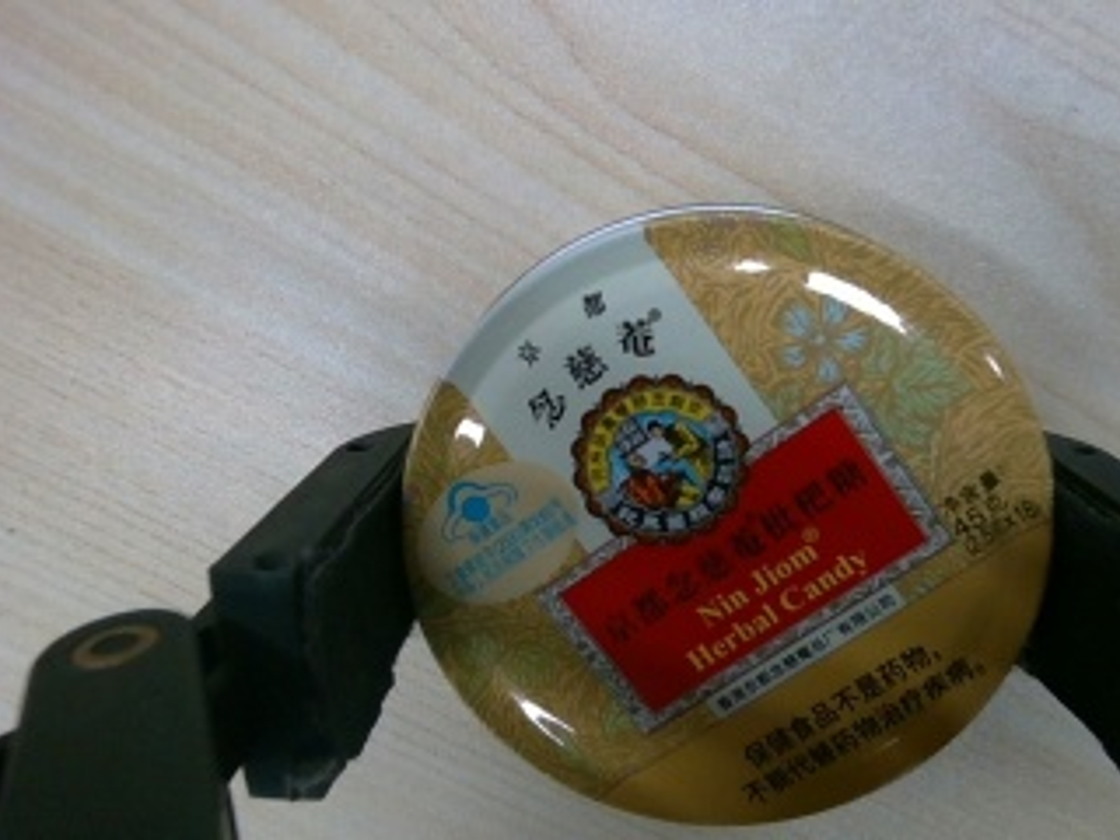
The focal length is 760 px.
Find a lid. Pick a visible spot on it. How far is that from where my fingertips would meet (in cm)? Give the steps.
Where the fingertips would meet: pixel (699, 463), depth ≈ 11.2 cm
Lid: pixel (729, 481), depth ≈ 7.0 cm
Ahead = object depth − fingertip depth = 7.0 − 11.2 = -4.2 cm
Right of the fingertips ≈ -0.1 cm
Down from the fingertips ≈ -0.1 cm
Total distance = √(ahead² + right² + down²) = √((-4.2)² + (-0.1)² + (-0.1)²) = 4.2 cm
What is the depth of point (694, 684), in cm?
7.4
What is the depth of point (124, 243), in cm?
10.1
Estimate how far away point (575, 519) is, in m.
0.072
